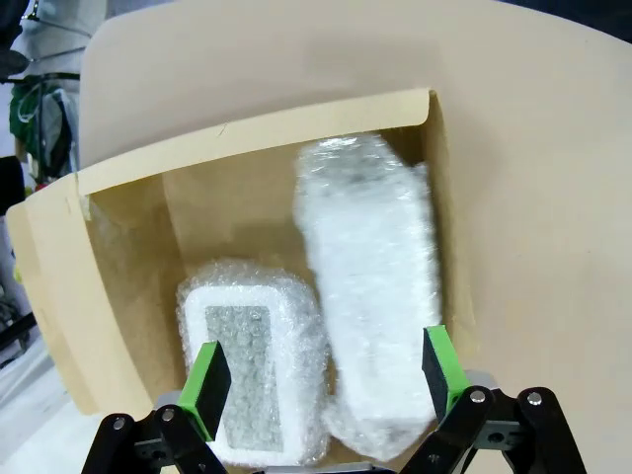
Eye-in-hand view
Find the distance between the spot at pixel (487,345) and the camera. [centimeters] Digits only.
24.5
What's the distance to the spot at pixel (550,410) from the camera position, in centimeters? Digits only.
8.2
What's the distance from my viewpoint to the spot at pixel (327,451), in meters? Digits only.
0.234
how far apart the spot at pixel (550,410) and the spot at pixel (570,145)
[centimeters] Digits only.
18.8
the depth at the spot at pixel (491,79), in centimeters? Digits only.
19.1
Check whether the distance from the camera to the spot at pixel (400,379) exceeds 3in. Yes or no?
Yes
